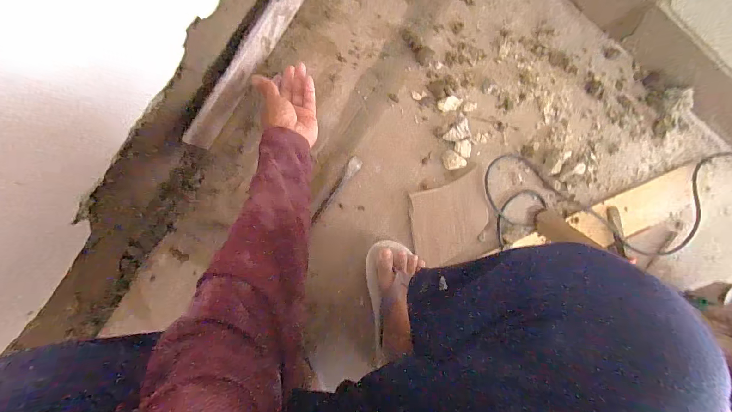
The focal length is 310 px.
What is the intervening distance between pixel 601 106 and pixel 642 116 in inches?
3.22

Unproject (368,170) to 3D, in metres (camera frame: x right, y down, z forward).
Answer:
(0.004, -0.061, 0.540)

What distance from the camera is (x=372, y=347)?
52.2cm

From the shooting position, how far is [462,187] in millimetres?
555

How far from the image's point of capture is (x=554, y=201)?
588 millimetres

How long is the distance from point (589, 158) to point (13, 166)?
2.688ft

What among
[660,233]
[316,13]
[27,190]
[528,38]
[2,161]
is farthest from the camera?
[660,233]

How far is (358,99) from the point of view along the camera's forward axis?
52.7 cm

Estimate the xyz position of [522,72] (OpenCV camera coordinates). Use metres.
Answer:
(0.281, -0.240, 0.559)

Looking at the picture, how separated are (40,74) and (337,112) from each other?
0.35 m

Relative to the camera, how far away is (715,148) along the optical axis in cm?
60.8

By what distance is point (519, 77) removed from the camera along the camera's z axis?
1.831ft

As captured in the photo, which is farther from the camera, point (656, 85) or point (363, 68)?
point (656, 85)

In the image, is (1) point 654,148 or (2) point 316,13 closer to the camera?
(2) point 316,13

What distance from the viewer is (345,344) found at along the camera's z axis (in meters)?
0.52

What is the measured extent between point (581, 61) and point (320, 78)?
1.552ft

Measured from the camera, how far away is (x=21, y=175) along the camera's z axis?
313mm

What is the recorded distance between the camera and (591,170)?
1.907 feet

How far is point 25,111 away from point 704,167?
1.05 meters

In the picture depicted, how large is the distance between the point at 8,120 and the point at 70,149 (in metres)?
0.07

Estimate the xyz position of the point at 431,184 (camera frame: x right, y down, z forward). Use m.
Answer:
(0.117, -0.037, 0.551)

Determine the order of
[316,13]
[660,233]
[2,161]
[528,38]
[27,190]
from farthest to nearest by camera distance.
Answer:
[660,233]
[528,38]
[316,13]
[27,190]
[2,161]

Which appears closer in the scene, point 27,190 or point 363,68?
point 27,190
